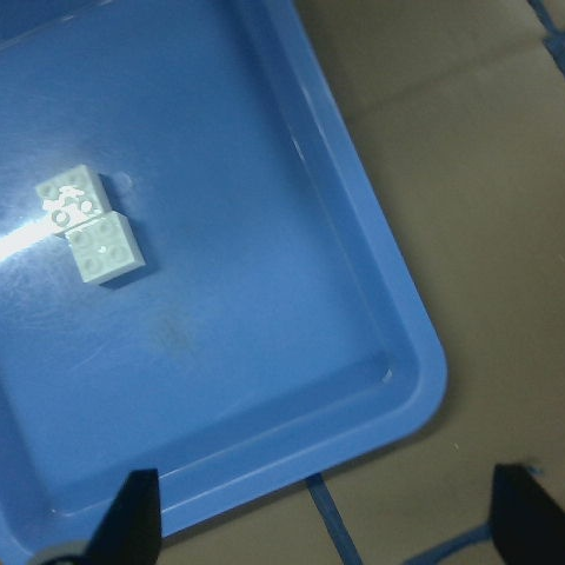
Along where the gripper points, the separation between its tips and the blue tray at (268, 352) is 16 cm.
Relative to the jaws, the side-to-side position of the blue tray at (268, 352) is 2 cm to the left.
